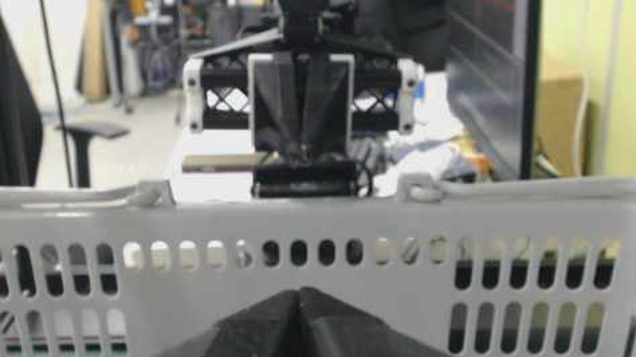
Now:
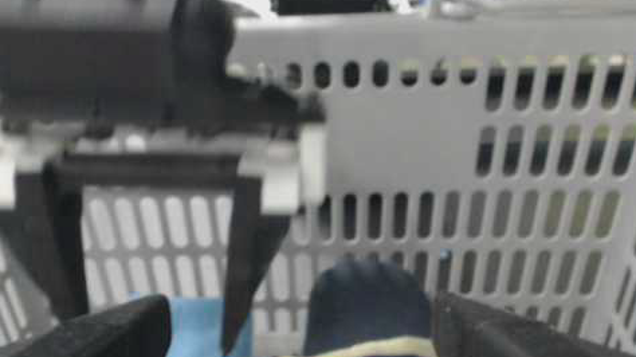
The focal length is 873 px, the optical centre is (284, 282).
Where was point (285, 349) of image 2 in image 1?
out of view
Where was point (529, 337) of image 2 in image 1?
on the gripper
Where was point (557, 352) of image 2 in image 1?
on the gripper
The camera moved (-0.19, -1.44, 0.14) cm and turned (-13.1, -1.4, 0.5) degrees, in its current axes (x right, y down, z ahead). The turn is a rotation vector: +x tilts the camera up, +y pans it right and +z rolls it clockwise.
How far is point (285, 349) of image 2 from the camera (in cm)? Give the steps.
Match in image 1: out of view, so can't triangulate
Depth by eye ~ 51.5 cm
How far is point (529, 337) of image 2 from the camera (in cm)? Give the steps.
Match in image 1: it moves with the camera, so can't triangulate
Depth by eye ~ 12.2 cm
